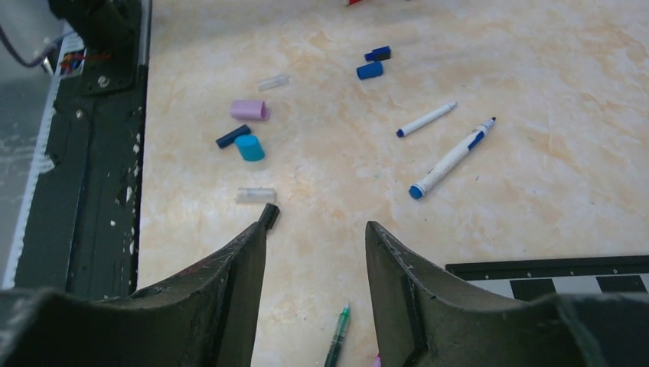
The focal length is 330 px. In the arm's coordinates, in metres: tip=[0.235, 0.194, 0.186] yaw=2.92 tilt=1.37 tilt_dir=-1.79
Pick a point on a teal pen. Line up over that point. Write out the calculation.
Teal pen: at (344, 320)
Spot straight below the gripper: (327, 300)
Gap right in the image ≈ 0.014 m
Gap up in the image ≈ -0.018 m
Image right, in the arm's axes = (cos(yaw), sin(yaw)) = (cos(2.92), sin(2.92)) = (-0.976, 0.220)
Image up, in the arm's axes = (-sin(yaw), cos(yaw)) = (-0.220, -0.976)
Move = gap right × image right + gap up × image up = 0.014 × (-0.976, 0.220) + (-0.018) × (-0.220, -0.976) = (-0.010, 0.021) m
Target = tip + move = (0.235, 0.194) + (-0.010, 0.021) = (0.225, 0.215) m
Distance to move = √((-0.010)² + 0.021²) = 0.023 m
Lined up before the move (within 0.02 m)? 0.023 ≥ 0.02, so no
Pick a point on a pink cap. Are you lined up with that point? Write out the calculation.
Pink cap: at (246, 110)
Spot straight below the gripper: (327, 300)
Gap right in the image ≈ -0.093 m
Gap up in the image ≈ 0.211 m
Image right, in the arm's axes = (cos(yaw), sin(yaw)) = (cos(2.92), sin(2.92)) = (-0.976, 0.220)
Image up, in the arm's axes = (-sin(yaw), cos(yaw)) = (-0.220, -0.976)
Move = gap right × image right + gap up × image up = -0.093 × (-0.976, 0.220) + 0.211 × (-0.220, -0.976) = (0.044, -0.226) m
Target = tip + move = (0.235, 0.194) + (0.044, -0.226) = (0.279, -0.032) m
Distance to move = √(0.044² + (-0.226)²) = 0.230 m
Lined up (within 0.02 m)? 0.230 ≥ 0.02, so no
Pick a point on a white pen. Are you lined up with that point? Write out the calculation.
White pen: at (418, 190)
Spot straight below the gripper: (327, 300)
Gap right in the image ≈ 0.093 m
Gap up in the image ≈ 0.102 m
Image right, in the arm's axes = (cos(yaw), sin(yaw)) = (cos(2.92), sin(2.92)) = (-0.976, 0.220)
Image up, in the arm's axes = (-sin(yaw), cos(yaw)) = (-0.220, -0.976)
Move = gap right × image right + gap up × image up = 0.093 × (-0.976, 0.220) + 0.102 × (-0.220, -0.976) = (-0.113, -0.079) m
Target = tip + move = (0.235, 0.194) + (-0.113, -0.079) = (0.122, 0.115) m
Distance to move = √((-0.113)² + (-0.079)²) = 0.138 m
Lined up (within 0.02 m)? 0.138 ≥ 0.02, so no
